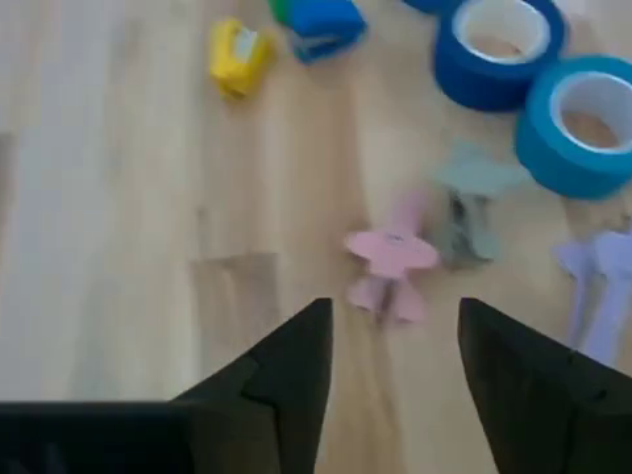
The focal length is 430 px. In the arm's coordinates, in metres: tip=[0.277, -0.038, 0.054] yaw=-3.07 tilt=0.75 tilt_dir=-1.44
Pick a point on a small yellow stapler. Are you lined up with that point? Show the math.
Small yellow stapler: at (241, 46)
Where the gripper would land if lowered vertically: (395, 355)
Gap right in the picture ≈ -0.073 m
Gap up in the picture ≈ 0.152 m
Picture right, in the arm's axes = (cos(yaw), sin(yaw)) = (cos(-3.07), sin(-3.07)) = (-0.997, -0.072)
Picture up, in the arm's axes = (-sin(yaw), cos(yaw)) = (0.072, -0.997)
Move = gap right × picture right + gap up × picture up = -0.073 × (-0.997, -0.072) + 0.152 × (0.072, -0.997) = (0.084, -0.146) m
Goal = tip + move = (0.277, -0.038) + (0.084, -0.146) = (0.361, -0.184) m
Length of the move = √(0.084² + (-0.146)²) = 0.168 m
Lined up (within 0.02 m)? 0.168 ≥ 0.02, so no
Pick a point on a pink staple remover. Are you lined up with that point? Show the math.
Pink staple remover: at (396, 252)
Where the gripper would land if lowered vertically: (395, 355)
Gap right in the picture ≈ 0.002 m
Gap up in the picture ≈ 0.044 m
Picture right, in the arm's axes = (cos(yaw), sin(yaw)) = (cos(-3.07), sin(-3.07)) = (-0.997, -0.072)
Picture up, in the arm's axes = (-sin(yaw), cos(yaw)) = (0.072, -0.997)
Move = gap right × picture right + gap up × picture up = 0.002 × (-0.997, -0.072) + 0.044 × (0.072, -0.997) = (0.001, -0.044) m
Goal = tip + move = (0.277, -0.038) + (0.001, -0.044) = (0.278, -0.082) m
Length of the move = √(0.001² + (-0.044)²) = 0.044 m
Lined up (within 0.02 m)? 0.044 ≥ 0.02, so no
